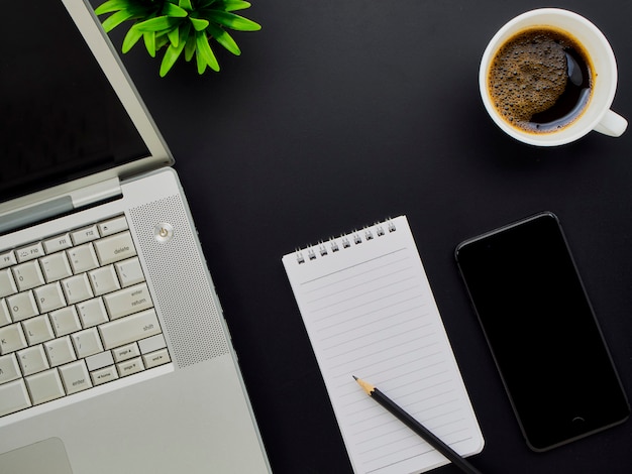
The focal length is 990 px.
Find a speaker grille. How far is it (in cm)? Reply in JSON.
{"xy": [180, 282], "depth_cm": 65.6}
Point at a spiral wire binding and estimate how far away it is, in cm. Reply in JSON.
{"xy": [344, 241], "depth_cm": 69.2}
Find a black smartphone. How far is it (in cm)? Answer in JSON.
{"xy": [542, 331], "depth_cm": 69.2}
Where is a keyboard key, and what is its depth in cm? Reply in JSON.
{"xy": [129, 329], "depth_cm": 64.8}
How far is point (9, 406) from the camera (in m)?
0.655
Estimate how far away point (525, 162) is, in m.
0.697
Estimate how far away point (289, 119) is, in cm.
69.9
